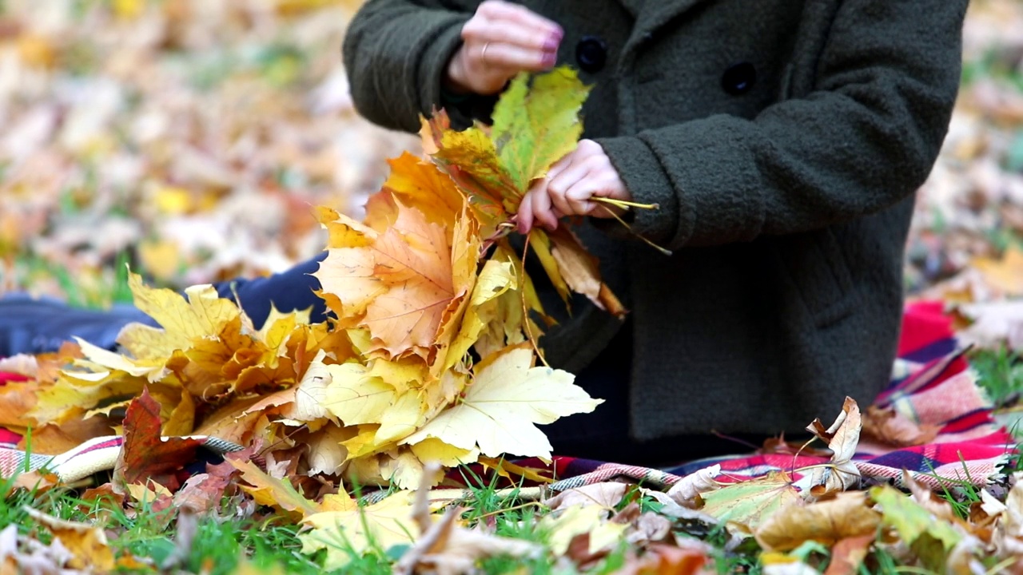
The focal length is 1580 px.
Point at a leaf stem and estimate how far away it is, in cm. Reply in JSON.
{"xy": [524, 302], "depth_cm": 189.2}
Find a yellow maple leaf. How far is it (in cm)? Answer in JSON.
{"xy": [508, 406], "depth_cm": 180.5}
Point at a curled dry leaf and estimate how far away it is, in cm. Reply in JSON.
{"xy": [818, 523], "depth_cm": 162.5}
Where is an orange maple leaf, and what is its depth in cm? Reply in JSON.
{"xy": [405, 280], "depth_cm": 182.6}
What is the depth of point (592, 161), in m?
1.86
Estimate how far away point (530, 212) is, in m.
1.86
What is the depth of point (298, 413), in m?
1.84
